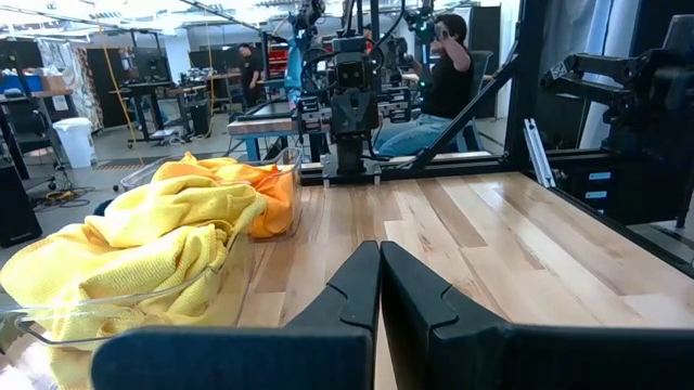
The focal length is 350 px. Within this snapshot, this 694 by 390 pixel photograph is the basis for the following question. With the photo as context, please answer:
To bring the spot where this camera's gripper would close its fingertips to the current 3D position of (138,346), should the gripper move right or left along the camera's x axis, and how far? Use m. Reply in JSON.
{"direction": "left", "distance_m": 0.030}

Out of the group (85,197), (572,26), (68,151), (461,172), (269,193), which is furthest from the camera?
(68,151)

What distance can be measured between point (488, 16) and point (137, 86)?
3.797 meters

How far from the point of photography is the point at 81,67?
141.98 inches

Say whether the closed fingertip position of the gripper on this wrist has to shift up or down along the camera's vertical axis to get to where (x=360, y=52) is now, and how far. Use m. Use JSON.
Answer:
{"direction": "up", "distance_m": 0.258}

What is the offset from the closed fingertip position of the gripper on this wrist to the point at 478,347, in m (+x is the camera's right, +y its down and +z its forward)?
(0.006, 0.000, -0.066)

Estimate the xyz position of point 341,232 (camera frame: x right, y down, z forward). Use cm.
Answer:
(-1.4, 5.2, 54.1)

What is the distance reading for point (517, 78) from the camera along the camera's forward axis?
689 millimetres

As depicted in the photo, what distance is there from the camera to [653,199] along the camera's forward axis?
794mm

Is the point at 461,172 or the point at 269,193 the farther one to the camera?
the point at 461,172

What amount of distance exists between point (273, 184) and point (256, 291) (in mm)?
175

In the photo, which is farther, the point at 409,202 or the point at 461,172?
the point at 461,172

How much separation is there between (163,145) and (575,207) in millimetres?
4410

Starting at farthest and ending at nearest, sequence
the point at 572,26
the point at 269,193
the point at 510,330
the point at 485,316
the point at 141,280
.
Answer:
the point at 572,26 → the point at 269,193 → the point at 141,280 → the point at 485,316 → the point at 510,330

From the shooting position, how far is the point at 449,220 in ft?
1.806

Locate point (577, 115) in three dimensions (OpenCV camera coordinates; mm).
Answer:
(1431, -525, 2190)

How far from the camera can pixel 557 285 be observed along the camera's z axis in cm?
38.3

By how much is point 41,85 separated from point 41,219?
1.359 m

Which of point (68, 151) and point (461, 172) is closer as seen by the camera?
point (461, 172)

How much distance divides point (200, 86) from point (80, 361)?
4319 millimetres

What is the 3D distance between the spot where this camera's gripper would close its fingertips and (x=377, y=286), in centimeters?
3.4

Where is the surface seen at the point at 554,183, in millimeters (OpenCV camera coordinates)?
(373, -28, 637)

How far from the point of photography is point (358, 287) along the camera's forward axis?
0.073m

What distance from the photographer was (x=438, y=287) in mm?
73

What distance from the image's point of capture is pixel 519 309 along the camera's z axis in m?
0.353

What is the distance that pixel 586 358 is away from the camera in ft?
0.117

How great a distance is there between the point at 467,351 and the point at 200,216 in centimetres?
34.0
